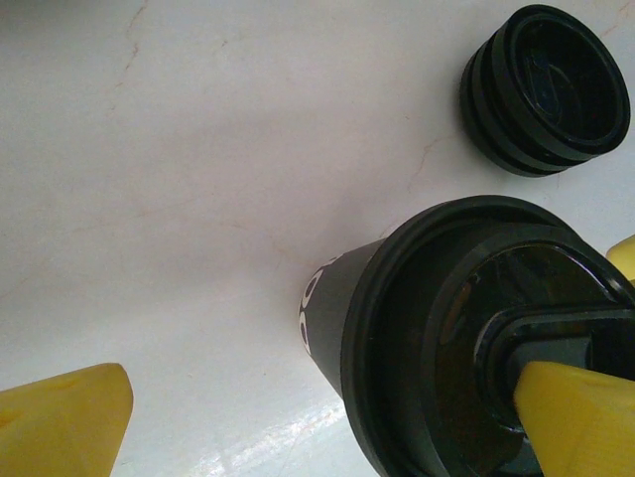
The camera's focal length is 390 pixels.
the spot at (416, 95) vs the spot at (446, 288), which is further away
The spot at (416, 95)
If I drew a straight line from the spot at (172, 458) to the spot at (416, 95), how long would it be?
Approx. 22.9 cm
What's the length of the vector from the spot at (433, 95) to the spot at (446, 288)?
Approx. 17.8 cm
